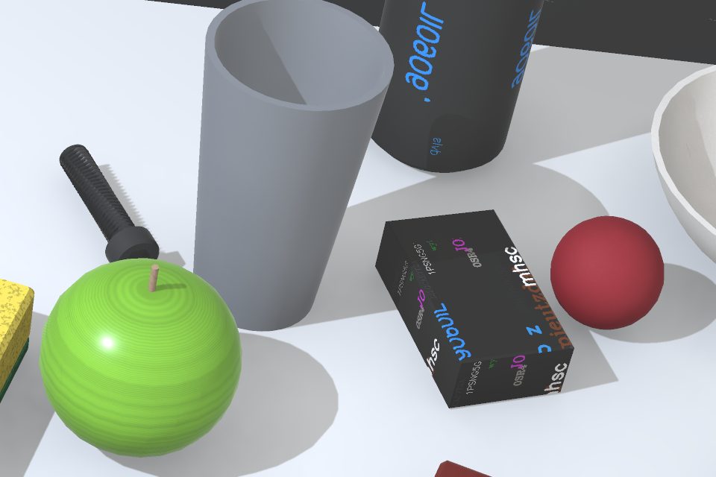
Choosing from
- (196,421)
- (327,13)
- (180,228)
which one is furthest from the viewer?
(180,228)

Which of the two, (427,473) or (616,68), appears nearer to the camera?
(427,473)

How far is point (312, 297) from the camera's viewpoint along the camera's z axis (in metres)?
0.88

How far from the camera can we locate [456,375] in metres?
0.85

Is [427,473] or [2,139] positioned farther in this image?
[2,139]

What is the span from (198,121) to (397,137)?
8.1 centimetres

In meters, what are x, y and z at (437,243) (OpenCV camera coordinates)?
(0.030, 0.002, 0.896)

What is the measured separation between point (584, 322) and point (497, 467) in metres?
0.08

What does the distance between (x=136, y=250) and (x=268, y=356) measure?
0.06 metres

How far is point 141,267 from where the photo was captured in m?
0.80

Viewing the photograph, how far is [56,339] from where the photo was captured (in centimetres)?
79.3

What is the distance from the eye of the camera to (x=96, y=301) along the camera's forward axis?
2.592 feet

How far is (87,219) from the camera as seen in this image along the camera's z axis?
35.80 inches

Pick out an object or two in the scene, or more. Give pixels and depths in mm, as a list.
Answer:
- cup (281,149): 813 mm
- ball (607,273): 884 mm

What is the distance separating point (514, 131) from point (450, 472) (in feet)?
0.72

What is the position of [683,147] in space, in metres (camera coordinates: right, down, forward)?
(0.132, -0.037, 0.971)

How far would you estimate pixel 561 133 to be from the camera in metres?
1.00

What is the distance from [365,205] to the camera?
94.4cm
